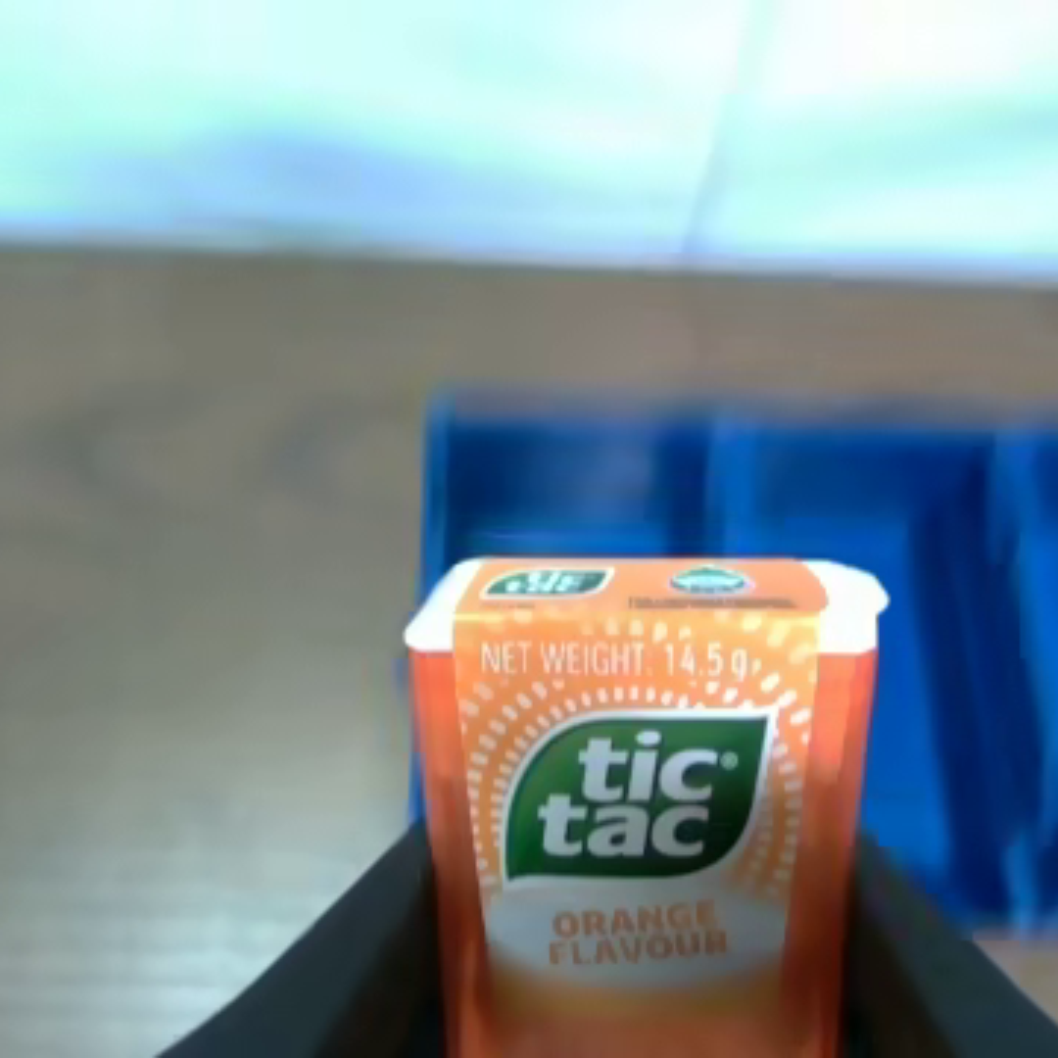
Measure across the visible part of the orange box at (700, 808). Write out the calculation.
Real span: about 3.4 cm
Edge pixels: (427, 808), (856, 808)
Span in the image = 856 - 427 = 429 px
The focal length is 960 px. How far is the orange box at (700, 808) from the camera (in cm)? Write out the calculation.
Depth = focal length * real span / span in the image = 960 * 3.4 / 429 = 7.6 cm
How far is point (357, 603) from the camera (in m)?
0.36
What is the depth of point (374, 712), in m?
0.35
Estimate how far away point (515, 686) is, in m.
0.07
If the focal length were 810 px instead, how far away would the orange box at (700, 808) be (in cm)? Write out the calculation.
Depth = focal length * real span / span in the image = 810 * 3.4 / 429 = 6.4 cm
